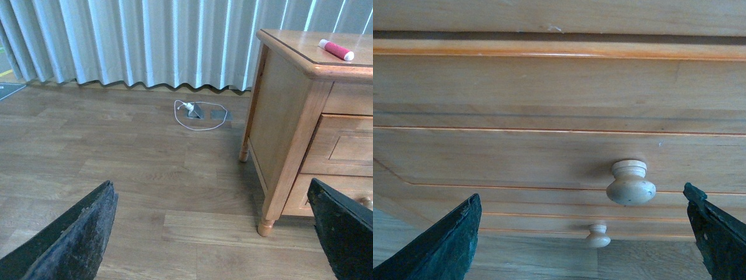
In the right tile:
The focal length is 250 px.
Could you estimate how far the large pale knob near (631, 183) is from the camera? Use meters.
Answer:
about 0.12 metres
the depth at the spot at pixel (589, 195)? Use meters.
Answer:
about 0.17 metres
Which sits closer to the camera, the spot at pixel (563, 204) or the spot at pixel (530, 30), in this frame?
Answer:
the spot at pixel (530, 30)
Quick check: how far is the spot at pixel (589, 195) from the large pale knob near (631, 183)? Use meters.
Answer:
about 0.06 metres
Now find how far the spot at pixel (488, 247) is from the spot at pixel (663, 62). Use meters.
Answer:
about 0.43 metres
Work out how far the spot at pixel (488, 247) is from the camera's viewpoint. Use meters.
Answer:
about 0.42 metres
Depth of the spot at pixel (663, 62) from the viewer? Use meters.
Answer:
about 0.07 metres
How far does the spot at pixel (379, 240) lie from the point of view of this shot? Use meters.
Answer:
about 0.43 metres
